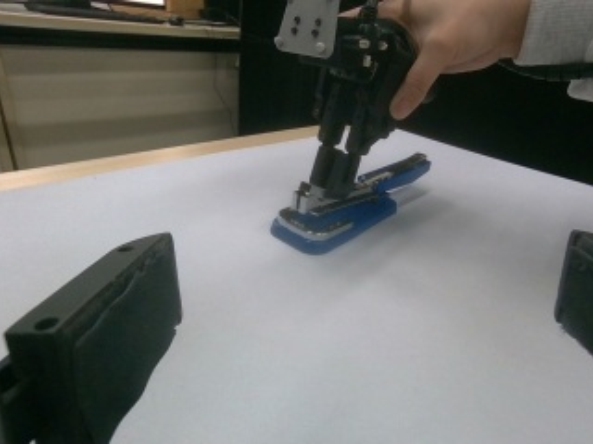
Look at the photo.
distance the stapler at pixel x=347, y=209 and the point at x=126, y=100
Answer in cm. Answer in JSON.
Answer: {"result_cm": 146.4}
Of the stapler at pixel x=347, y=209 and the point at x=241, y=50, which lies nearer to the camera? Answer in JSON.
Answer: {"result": "stapler at pixel x=347, y=209"}
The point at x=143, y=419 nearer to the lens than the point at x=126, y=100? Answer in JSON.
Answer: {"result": true}
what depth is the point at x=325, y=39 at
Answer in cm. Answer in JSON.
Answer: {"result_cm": 26.7}
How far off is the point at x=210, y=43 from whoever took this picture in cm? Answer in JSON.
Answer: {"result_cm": 168.8}
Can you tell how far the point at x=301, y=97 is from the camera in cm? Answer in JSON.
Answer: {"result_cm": 144.1}
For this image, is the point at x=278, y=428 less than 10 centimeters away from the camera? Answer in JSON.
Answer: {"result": false}
